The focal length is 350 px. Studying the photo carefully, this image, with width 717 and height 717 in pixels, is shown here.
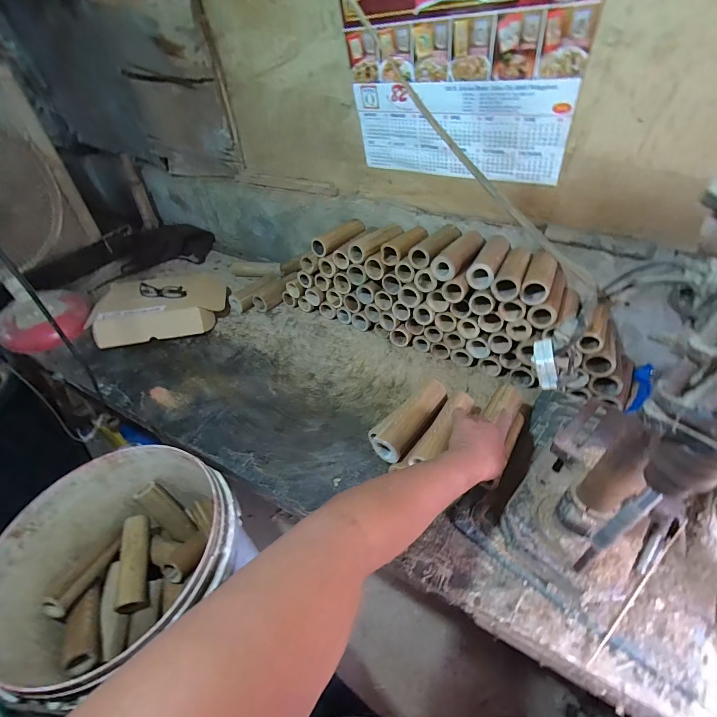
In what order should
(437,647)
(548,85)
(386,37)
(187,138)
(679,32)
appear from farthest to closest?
(187,138)
(437,647)
(386,37)
(548,85)
(679,32)

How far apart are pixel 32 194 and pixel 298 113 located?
0.698 metres

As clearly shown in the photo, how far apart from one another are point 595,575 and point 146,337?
1079 mm

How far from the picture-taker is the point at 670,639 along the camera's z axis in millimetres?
441

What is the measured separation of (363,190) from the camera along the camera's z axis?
3.338 ft

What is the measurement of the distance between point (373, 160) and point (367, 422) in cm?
68.0

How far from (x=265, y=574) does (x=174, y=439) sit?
1.814 feet

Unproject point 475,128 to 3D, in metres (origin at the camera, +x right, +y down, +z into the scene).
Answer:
(0.243, -0.474, 0.724)

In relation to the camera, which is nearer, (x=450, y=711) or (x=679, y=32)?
(x=679, y=32)

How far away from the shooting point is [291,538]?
0.307 meters

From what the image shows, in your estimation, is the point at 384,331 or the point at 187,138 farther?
the point at 187,138

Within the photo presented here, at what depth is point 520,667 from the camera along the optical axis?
0.790 m

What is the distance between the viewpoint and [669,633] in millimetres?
446

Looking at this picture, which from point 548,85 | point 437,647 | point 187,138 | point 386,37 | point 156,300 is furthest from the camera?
point 187,138

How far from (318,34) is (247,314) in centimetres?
69.9

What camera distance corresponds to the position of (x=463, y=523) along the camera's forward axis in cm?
56.9

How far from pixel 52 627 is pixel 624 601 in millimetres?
975

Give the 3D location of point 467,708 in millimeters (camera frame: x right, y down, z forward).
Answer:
(246, 792, 769)

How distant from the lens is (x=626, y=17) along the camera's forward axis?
0.508 meters

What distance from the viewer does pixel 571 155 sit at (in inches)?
26.29

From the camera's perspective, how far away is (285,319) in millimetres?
1038

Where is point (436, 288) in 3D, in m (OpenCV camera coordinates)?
(0.175, -0.156, 0.784)

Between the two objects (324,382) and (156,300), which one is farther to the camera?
(156,300)
